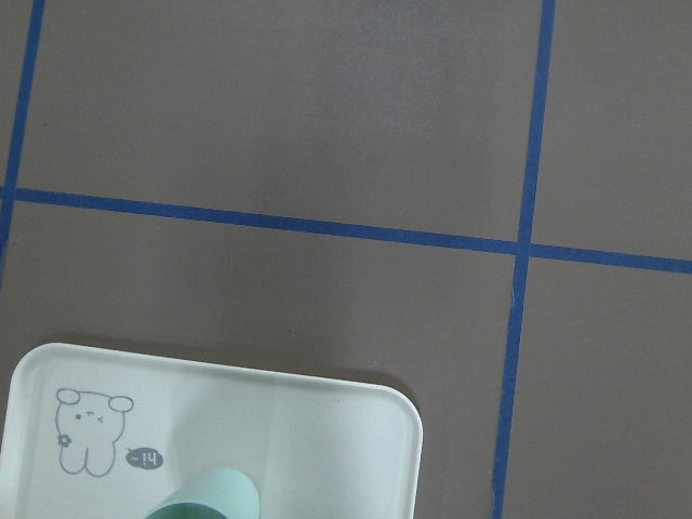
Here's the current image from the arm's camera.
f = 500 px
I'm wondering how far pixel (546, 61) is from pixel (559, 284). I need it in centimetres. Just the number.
17.4
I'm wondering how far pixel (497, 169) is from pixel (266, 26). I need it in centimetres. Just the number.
21.3
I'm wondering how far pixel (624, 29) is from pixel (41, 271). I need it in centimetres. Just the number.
49.3
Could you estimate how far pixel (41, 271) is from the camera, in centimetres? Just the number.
39.1
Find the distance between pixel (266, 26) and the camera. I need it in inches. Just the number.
15.5
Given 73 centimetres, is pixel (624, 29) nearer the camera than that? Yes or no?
yes
